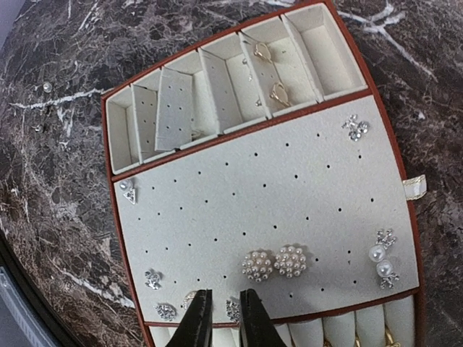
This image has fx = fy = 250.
What forward advance puts the fingertips level with the flat cream-padded tray seen at (x=217, y=195)? (in m)
~0.037 m
What forward advance puts the fingertips level with the mixed jewelry seen at (x=278, y=263)? (in m)
~0.011 m
Lining up with the mixed jewelry seen at (x=278, y=263) — what's the left/right and up/down move for the gripper? (in m)
right 0.022 m; up 0.010 m
